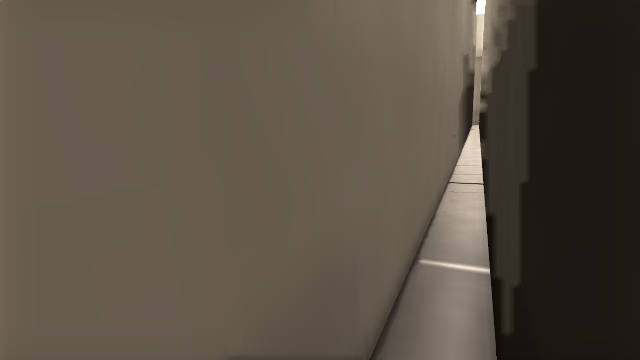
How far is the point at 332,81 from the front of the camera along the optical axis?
0.626ft

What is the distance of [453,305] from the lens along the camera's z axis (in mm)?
368

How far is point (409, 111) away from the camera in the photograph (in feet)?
1.34

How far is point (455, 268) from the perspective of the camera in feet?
1.50

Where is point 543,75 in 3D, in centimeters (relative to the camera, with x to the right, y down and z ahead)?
(9.2, -4.3, 13.8)

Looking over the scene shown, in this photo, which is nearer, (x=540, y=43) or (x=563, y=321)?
(x=563, y=321)

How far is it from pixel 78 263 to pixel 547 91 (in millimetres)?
159

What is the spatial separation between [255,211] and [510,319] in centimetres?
17.8

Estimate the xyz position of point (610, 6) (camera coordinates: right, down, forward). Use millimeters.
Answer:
(60, -36, 69)

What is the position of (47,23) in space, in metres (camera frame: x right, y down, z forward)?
(-0.053, -0.030, 0.065)

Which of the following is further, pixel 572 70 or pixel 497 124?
pixel 497 124

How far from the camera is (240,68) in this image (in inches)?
4.61

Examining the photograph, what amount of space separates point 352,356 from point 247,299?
0.512 feet

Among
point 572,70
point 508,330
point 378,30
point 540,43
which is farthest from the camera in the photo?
point 378,30

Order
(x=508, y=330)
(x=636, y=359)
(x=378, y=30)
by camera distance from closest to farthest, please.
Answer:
(x=636, y=359) → (x=508, y=330) → (x=378, y=30)

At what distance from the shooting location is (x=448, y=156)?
102.9 centimetres

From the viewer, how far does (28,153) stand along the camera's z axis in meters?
0.06

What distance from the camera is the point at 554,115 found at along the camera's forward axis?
4.52 inches

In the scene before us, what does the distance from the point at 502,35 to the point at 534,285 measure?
15.45 inches

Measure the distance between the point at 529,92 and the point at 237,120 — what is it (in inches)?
5.96

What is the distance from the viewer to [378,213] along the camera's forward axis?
0.30 meters

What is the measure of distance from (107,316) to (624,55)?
0.12m

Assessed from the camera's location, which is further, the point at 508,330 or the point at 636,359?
the point at 508,330
